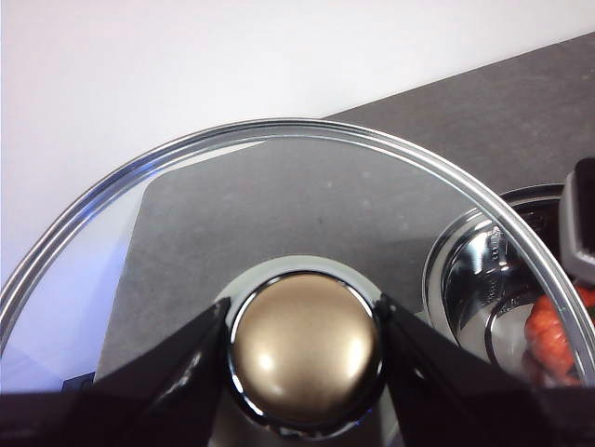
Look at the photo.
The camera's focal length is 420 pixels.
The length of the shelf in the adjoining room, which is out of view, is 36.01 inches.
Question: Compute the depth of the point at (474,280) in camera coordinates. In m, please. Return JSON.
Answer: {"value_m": 0.423}

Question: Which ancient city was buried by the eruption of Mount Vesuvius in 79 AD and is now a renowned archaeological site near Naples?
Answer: The city was Pompeii.

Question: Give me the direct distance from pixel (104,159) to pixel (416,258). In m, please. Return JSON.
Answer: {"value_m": 0.617}

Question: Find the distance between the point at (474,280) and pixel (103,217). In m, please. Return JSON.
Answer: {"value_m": 0.737}

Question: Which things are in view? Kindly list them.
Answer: In view are a clear lid with a knob, a grey surface, a metal bowl, a red item inside the bowl, and dark gripper parts.

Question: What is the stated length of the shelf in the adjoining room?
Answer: The stated length of the shelf is 36.01 inches.

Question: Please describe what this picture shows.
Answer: A transparent lid with a round, gold-coloured knob is seen close to the camera above a grey surface, with a shiny metal bowl holding something red at the right.

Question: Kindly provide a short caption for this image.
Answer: Clear lid above a grey tabletop

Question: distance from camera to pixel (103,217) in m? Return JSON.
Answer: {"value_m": 0.870}

